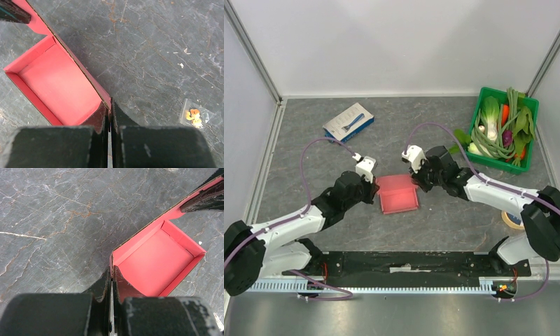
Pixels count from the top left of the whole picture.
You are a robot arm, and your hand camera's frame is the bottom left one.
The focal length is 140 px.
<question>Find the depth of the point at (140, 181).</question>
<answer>0.260 metres.</answer>
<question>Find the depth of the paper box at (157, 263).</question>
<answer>0.232 metres.</answer>
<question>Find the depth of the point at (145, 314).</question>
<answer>0.031 metres.</answer>
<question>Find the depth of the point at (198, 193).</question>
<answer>0.152 metres.</answer>
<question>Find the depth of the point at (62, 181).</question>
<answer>0.232 metres.</answer>
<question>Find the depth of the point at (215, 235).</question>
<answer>0.271 metres.</answer>
